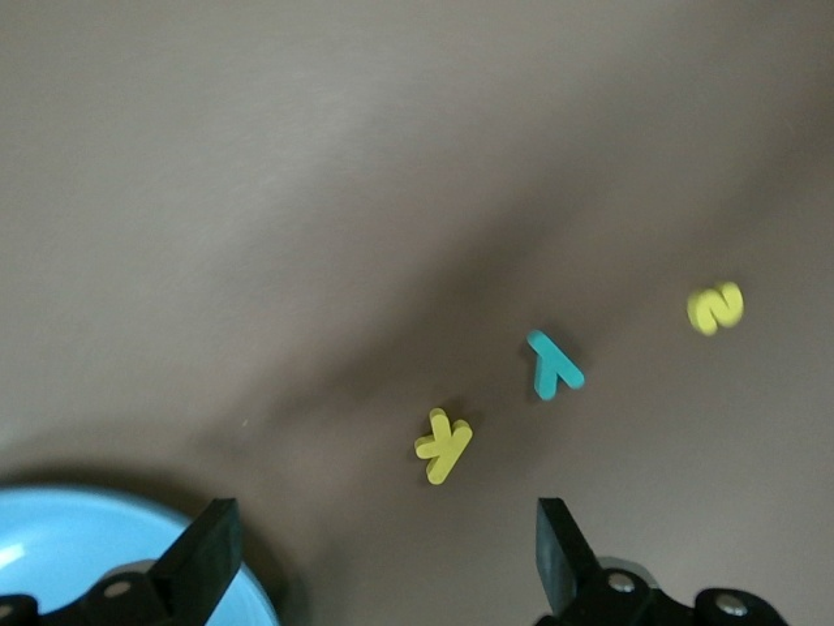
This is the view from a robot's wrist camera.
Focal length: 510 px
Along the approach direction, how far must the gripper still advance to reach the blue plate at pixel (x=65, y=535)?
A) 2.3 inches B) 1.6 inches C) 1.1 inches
A
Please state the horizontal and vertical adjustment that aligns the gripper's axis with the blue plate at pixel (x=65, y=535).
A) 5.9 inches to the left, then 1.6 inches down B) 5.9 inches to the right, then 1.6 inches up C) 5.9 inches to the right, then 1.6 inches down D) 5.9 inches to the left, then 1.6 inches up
A
